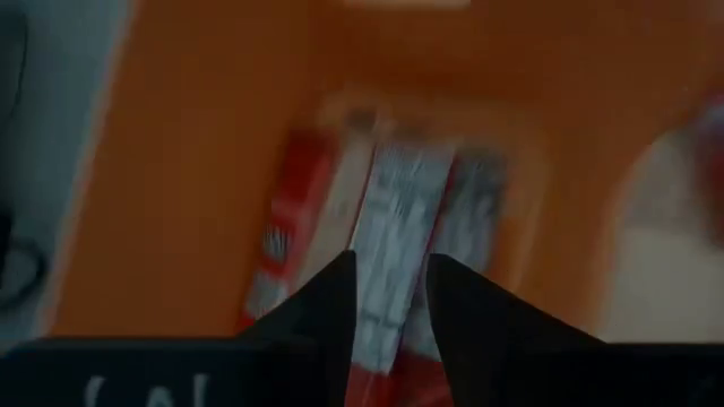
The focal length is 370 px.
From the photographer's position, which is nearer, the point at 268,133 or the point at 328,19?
the point at 328,19

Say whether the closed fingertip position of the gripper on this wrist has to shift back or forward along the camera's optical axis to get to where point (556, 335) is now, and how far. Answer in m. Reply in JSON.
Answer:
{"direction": "back", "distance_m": 0.050}

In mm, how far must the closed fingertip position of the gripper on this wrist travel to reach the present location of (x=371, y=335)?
92

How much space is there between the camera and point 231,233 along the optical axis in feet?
0.68

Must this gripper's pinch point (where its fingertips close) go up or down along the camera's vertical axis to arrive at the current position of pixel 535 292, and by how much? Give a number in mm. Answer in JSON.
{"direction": "down", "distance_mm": 23}

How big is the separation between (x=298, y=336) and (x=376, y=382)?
0.15 m

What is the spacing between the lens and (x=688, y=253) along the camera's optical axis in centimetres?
16.4

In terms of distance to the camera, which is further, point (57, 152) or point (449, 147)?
point (57, 152)

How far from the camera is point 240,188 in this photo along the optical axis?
0.670 ft

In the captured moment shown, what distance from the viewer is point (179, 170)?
0.17m

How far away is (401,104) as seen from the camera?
200mm

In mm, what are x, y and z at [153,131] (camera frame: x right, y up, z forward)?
(-91, 33, 157)

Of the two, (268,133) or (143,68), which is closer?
(143,68)

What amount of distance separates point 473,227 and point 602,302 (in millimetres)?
69

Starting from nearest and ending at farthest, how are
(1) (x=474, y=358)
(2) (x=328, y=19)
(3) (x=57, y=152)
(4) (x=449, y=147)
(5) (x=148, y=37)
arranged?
(1) (x=474, y=358)
(5) (x=148, y=37)
(2) (x=328, y=19)
(4) (x=449, y=147)
(3) (x=57, y=152)

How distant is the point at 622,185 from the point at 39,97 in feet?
1.57

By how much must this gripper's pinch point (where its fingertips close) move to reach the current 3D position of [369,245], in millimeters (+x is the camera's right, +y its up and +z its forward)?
(-8, -1, 84)

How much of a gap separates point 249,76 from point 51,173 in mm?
277

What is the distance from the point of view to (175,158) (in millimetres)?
168

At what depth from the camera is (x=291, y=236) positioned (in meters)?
0.21

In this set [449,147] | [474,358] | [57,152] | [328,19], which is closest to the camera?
[474,358]

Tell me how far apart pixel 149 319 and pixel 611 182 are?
0.23 m

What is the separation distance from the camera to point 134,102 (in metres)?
0.15

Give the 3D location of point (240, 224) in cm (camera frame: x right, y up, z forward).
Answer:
(-7.1, -1.0, 21.0)

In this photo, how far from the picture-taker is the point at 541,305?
0.18m

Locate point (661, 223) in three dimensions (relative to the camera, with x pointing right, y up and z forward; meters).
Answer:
(0.138, -0.007, 0.168)

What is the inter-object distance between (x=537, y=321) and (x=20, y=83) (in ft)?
1.61
